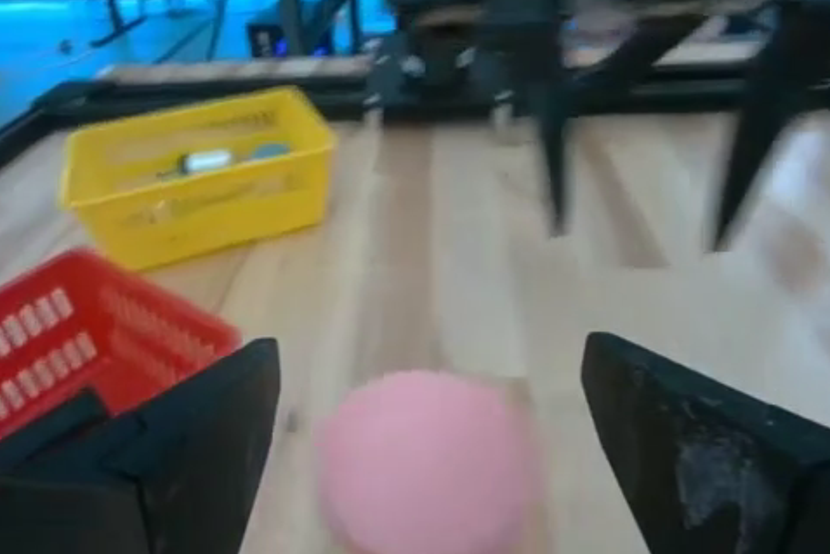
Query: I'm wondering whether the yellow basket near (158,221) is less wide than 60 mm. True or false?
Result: False
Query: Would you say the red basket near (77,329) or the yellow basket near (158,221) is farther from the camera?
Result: The yellow basket
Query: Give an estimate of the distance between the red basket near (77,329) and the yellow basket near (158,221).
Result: 79 mm
